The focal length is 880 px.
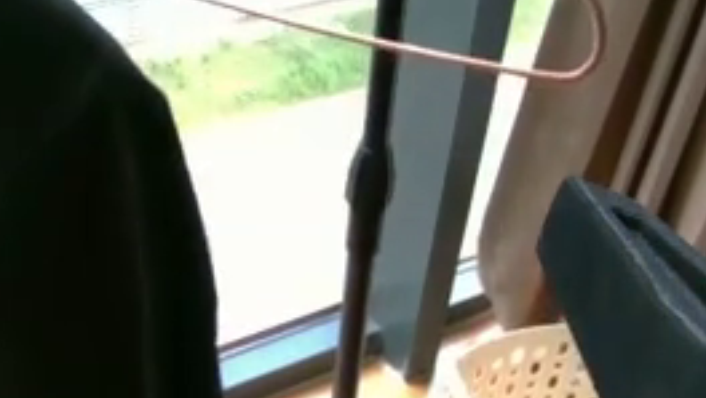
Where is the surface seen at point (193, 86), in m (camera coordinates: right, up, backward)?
(-0.199, 0.141, -1.080)

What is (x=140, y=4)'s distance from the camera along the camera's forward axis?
98.4cm

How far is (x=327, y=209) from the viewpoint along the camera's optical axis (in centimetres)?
132.4

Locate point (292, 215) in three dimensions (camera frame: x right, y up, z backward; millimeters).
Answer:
(-92, -23, -1287)

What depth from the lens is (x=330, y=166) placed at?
1.290 metres

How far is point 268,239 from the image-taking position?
127.9cm

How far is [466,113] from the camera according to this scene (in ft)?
3.824

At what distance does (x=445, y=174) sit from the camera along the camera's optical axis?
1216 millimetres

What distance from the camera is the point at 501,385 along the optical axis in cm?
114.4

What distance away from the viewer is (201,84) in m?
1.090

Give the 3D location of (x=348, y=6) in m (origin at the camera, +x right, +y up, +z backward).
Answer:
(-0.012, 0.251, -1.178)

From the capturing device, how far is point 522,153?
1347mm
